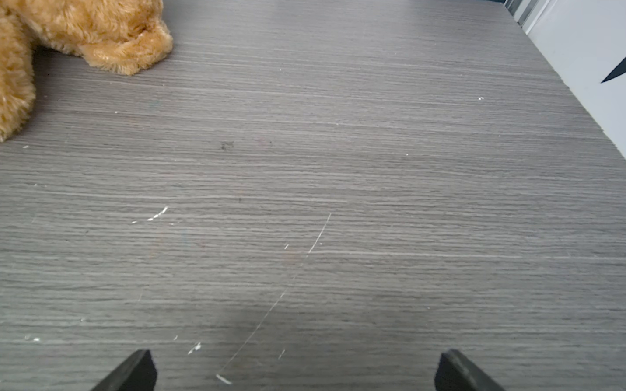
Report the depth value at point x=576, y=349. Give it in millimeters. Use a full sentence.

Measured from the camera, point x=576, y=349 is 146 mm away.

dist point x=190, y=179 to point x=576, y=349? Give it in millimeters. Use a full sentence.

The distance from point x=190, y=179 to point x=576, y=349 is 217 mm.

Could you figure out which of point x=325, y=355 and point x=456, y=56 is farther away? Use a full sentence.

Of point x=325, y=355 and point x=456, y=56, the more distant from the viewpoint is point x=456, y=56.

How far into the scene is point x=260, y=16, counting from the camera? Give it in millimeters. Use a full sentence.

From where the picture was taken, point x=260, y=16 is about 304 mm away.

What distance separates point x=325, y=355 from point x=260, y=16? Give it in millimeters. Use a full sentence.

In the real scene, point x=325, y=355 and point x=260, y=16 are separated by 302 mm, point to point.

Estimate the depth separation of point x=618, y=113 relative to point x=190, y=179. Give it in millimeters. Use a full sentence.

The difference in camera distance, point x=618, y=113 minus point x=190, y=179, is 121 mm.

